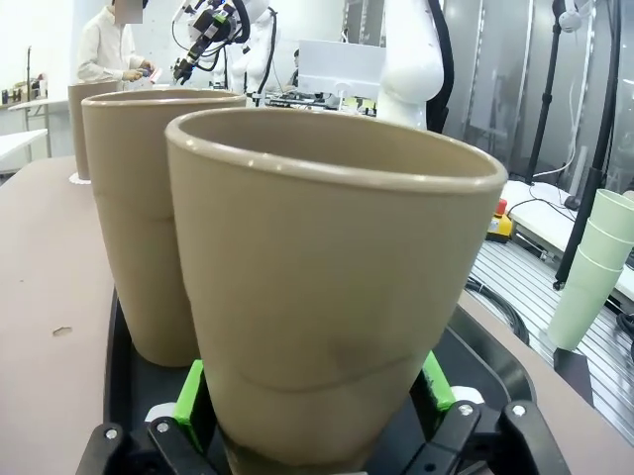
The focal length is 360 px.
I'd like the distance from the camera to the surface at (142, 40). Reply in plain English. From where the picture was taken, the surface at (142, 40) is about 407.8 cm away.
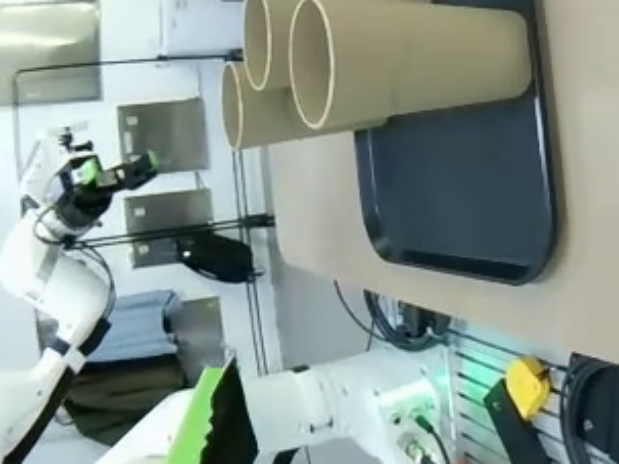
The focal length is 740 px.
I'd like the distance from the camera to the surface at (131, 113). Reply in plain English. From where the picture was taken, the surface at (131, 113) is about 433.7 cm away.
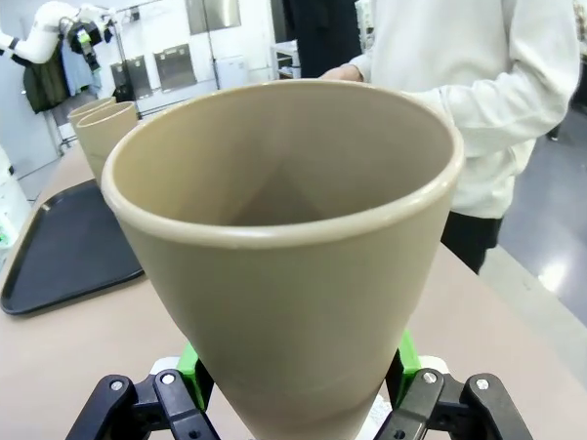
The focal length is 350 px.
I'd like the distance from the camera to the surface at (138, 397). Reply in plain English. From where the picture was taken, the surface at (138, 397) is about 8.9 cm away.
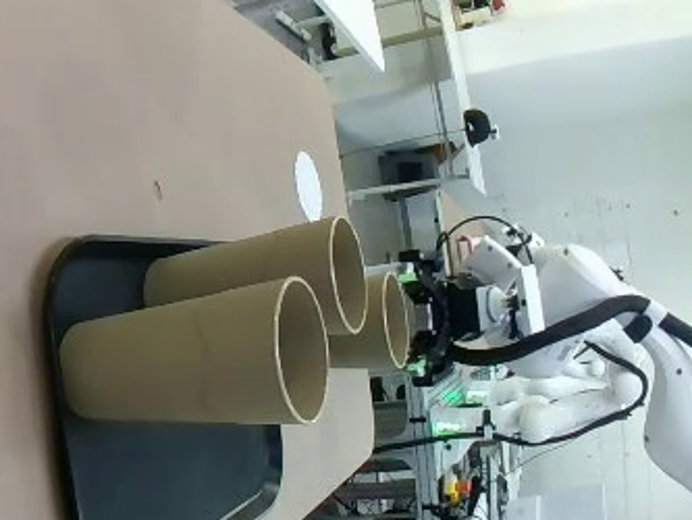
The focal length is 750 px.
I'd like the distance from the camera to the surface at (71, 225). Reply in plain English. From where the picture was taken, the surface at (71, 225) is about 49.2 cm away.
